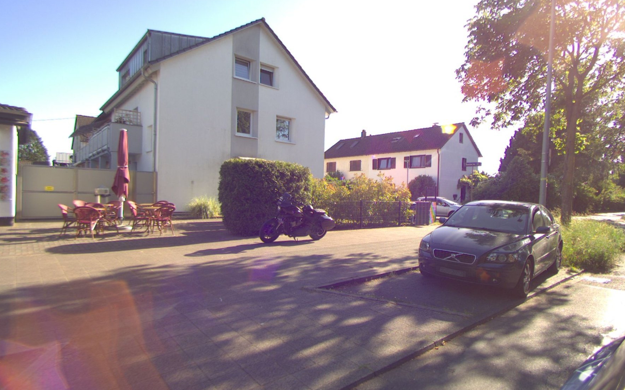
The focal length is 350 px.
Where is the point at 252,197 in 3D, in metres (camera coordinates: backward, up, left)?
(-9.92, -0.06, 1.72)

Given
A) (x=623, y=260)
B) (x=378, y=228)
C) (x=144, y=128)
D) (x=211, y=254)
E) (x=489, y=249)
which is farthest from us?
(x=144, y=128)

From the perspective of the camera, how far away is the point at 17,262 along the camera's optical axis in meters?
5.99

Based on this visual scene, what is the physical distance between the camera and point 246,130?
19.6 meters

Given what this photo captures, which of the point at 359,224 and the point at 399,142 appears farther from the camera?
the point at 399,142

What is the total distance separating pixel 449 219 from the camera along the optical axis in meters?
7.03

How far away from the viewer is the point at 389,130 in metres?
44.3

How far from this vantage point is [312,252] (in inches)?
310

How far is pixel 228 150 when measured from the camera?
17433mm

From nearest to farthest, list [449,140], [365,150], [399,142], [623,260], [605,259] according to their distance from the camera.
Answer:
[605,259] < [623,260] < [449,140] < [399,142] < [365,150]

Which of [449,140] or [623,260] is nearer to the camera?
[623,260]

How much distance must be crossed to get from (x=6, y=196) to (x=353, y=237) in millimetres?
10517

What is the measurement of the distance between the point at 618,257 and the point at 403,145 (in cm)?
2957

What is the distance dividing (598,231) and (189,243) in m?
11.2

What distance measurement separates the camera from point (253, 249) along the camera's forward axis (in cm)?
812

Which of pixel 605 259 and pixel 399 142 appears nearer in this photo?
pixel 605 259

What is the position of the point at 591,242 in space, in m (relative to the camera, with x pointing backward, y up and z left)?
(-8.89, -1.15, -6.99)

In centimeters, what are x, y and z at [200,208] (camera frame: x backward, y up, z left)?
(-1534, -58, 492)

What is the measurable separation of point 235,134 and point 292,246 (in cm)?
1054

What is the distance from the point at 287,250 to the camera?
7.94 m

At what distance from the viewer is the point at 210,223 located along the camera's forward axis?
13.0 m

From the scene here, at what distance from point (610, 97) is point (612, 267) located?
8814mm

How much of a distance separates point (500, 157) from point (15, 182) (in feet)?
258
